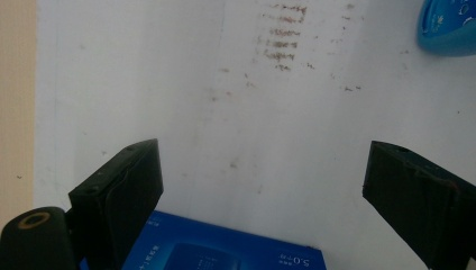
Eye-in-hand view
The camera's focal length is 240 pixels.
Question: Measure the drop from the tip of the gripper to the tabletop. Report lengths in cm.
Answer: The tool tip's height over the tabletop is 14.8cm.

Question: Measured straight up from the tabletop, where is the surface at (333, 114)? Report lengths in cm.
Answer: The surface at (333, 114) is 0.0cm above the tabletop.

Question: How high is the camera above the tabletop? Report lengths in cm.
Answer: The camera is 25.8cm above the tabletop.

